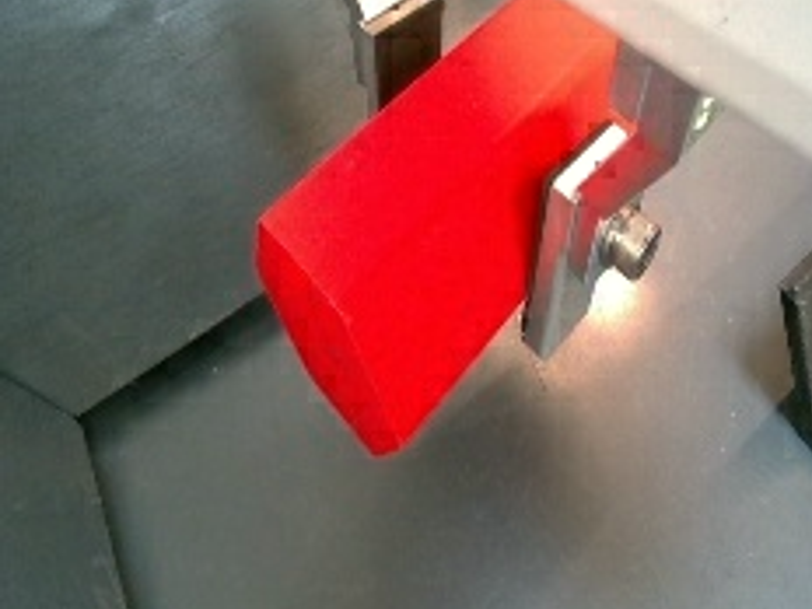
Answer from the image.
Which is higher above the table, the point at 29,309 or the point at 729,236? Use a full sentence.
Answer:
The one that's higher is the point at 29,309.
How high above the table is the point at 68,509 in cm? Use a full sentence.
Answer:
Measured up from the table, the point at 68,509 is at 1.7 centimetres.
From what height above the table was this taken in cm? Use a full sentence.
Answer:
The lens's height over the table is 16.9 centimetres.
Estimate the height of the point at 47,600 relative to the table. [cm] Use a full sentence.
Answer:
Measured up from the table, the point at 47,600 is at 2.5 centimetres.
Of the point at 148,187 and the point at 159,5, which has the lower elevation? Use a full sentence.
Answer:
Of the point at 148,187 and the point at 159,5, the point at 148,187 is lower.
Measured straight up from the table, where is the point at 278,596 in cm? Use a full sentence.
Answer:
The point at 278,596 is 0.0 centimetres above the table.
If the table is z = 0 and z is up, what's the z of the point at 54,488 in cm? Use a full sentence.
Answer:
Measured up from the table, the point at 54,488 is at 1.9 centimetres.
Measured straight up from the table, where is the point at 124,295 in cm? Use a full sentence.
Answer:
Relative to the table, the height of the point at 124,295 is 2.5 centimetres.
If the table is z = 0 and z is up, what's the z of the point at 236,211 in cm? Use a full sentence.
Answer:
Measured up from the table, the point at 236,211 is at 2.8 centimetres.
